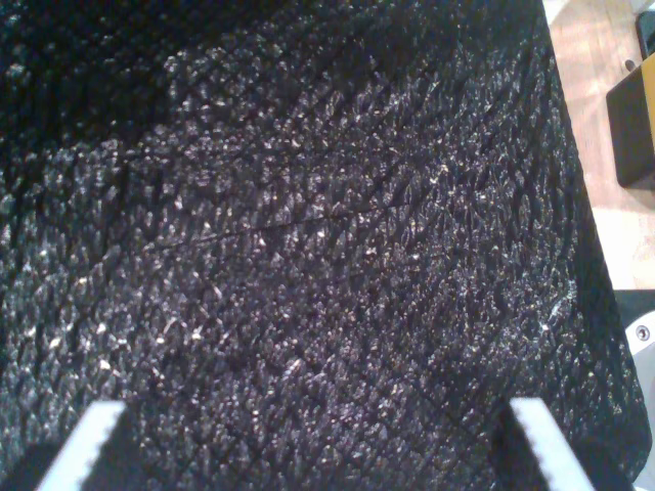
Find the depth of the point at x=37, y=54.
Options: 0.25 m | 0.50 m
0.25 m

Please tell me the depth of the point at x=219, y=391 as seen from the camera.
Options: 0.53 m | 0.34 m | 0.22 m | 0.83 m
0.22 m

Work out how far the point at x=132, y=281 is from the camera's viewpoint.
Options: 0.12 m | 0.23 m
0.23 m

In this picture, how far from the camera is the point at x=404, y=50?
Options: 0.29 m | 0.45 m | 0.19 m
0.29 m

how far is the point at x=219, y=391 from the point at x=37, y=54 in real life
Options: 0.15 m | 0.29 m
0.15 m

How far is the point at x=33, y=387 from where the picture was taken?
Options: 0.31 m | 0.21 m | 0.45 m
0.21 m

